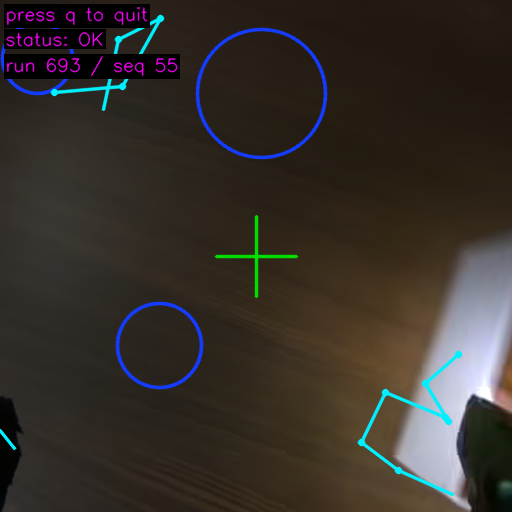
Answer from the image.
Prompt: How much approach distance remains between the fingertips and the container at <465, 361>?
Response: 190 millimeters

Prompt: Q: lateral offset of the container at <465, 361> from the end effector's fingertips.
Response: right 160 millimeters

